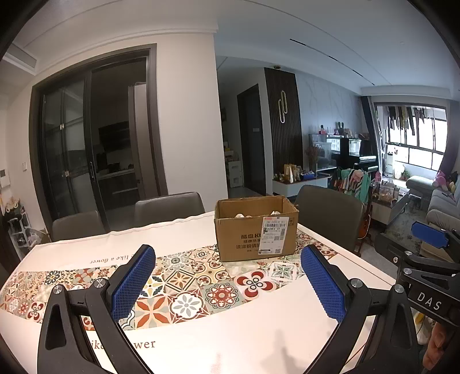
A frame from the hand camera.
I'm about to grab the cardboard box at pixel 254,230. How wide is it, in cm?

22.8 centimeters

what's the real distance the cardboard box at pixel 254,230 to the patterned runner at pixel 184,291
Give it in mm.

249 millimeters

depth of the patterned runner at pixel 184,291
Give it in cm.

39.9 centimeters

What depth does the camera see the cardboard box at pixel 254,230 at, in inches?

18.4 inches

